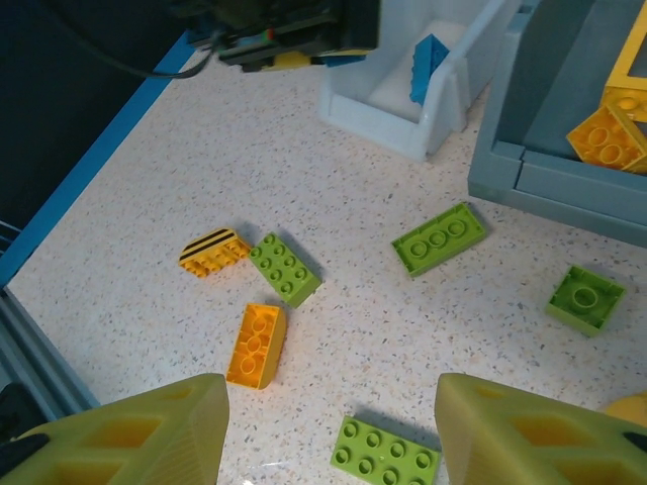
If the robot collected items in top-down order as shown in the photo, which of the orange sloped brick @ (x=255, y=346) or the striped yellow-and-black brick @ (x=212, y=251) would be collected later? The orange sloped brick.
To drag the striped yellow-and-black brick @ (x=212, y=251) away from the centre of the photo, which way should it be pulled, left or right? Left.
